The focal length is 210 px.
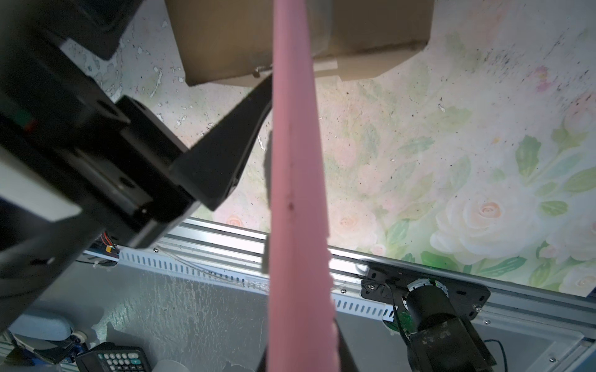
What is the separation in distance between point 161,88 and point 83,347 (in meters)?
0.67

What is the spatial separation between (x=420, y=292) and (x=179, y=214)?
365 millimetres

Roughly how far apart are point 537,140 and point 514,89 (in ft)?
0.23

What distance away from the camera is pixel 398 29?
9.7cm

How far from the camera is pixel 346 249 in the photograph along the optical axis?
351 millimetres

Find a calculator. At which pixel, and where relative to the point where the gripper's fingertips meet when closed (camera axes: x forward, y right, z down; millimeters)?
[113,358], offset (422, -469, 326)

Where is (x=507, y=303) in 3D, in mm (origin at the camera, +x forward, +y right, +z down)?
(356, 349, 172)

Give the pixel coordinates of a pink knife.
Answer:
(297, 161)

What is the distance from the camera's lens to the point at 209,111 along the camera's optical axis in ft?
0.95

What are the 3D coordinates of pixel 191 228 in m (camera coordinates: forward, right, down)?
(0.369, -0.196, 0.055)

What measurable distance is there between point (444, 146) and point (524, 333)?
1.230 ft

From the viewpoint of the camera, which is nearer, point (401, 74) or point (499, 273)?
point (401, 74)

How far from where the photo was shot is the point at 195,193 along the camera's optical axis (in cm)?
7.7

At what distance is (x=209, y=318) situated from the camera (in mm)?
451

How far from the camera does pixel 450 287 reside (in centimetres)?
33.5

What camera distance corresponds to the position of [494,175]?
28.2 centimetres

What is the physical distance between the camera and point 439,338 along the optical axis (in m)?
0.25

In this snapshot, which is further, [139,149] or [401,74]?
[401,74]

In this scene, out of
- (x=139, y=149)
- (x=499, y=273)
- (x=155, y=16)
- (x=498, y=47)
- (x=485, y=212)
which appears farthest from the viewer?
(x=499, y=273)
